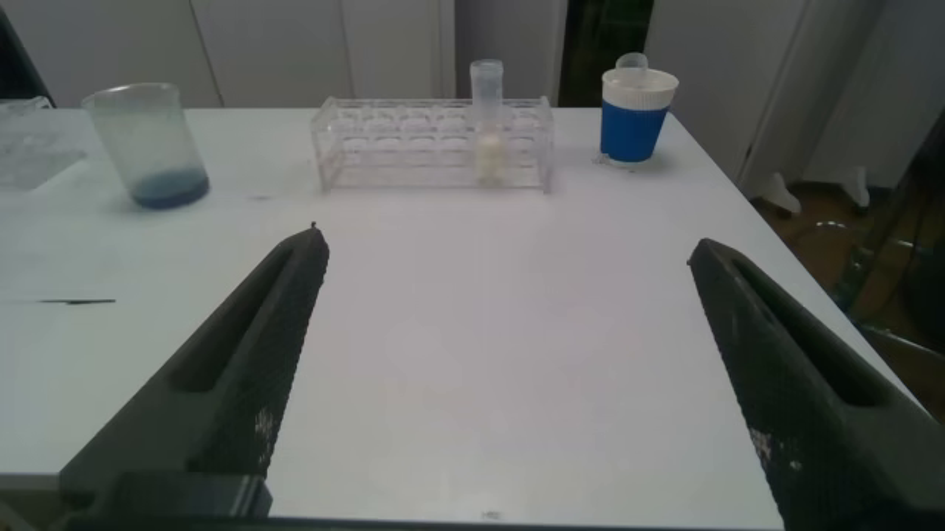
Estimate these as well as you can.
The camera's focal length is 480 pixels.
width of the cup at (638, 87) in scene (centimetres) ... 6.6
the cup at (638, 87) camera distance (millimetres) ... 501
